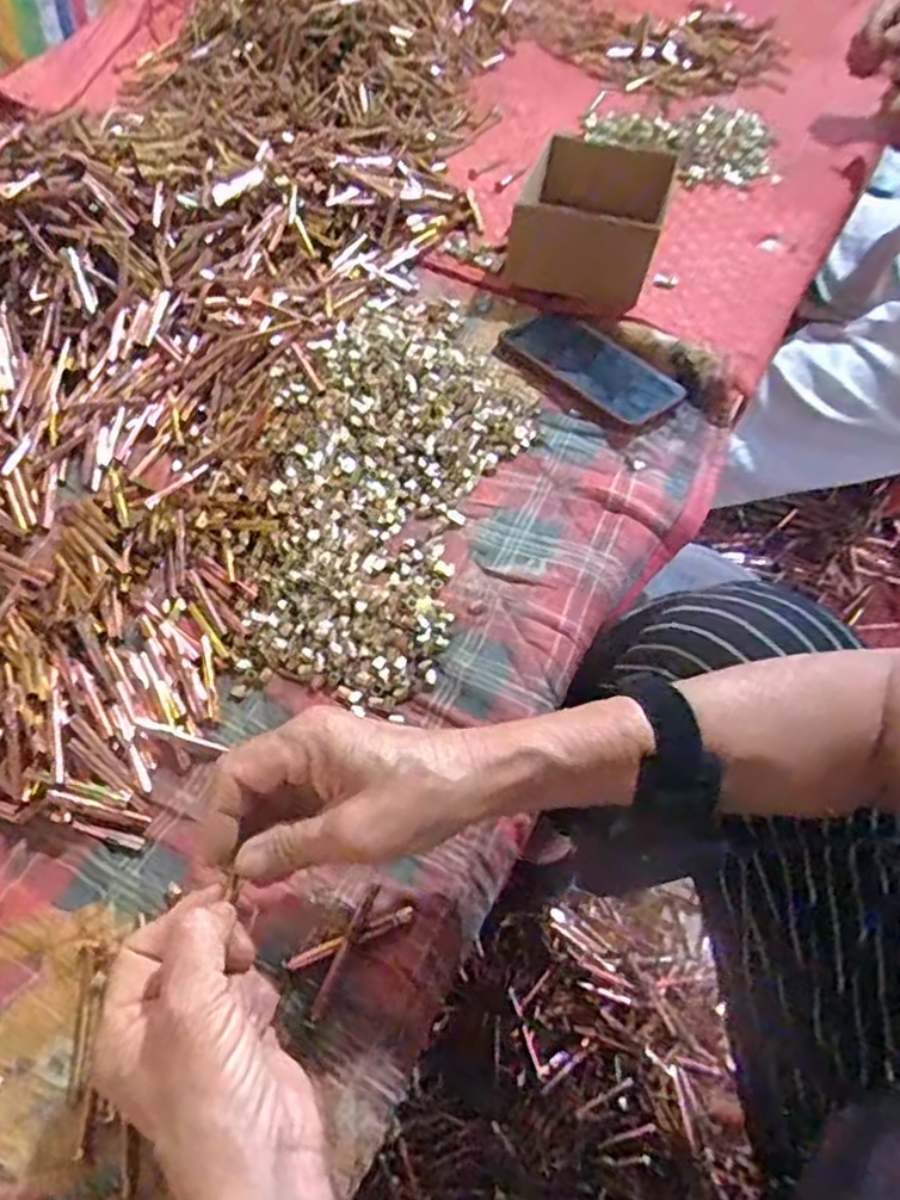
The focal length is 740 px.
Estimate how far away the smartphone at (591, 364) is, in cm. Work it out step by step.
Edge pixels: (520, 323), (664, 415)
Real span across the line of sight ≈ 14.6 cm
Apparent span = √((664 − 520)² + (415 − 323)²) = 171 px
Distance from the camera = focal length × real span ÷ apparent span = 740 × 14.6 ÷ 171 = 63.2 cm
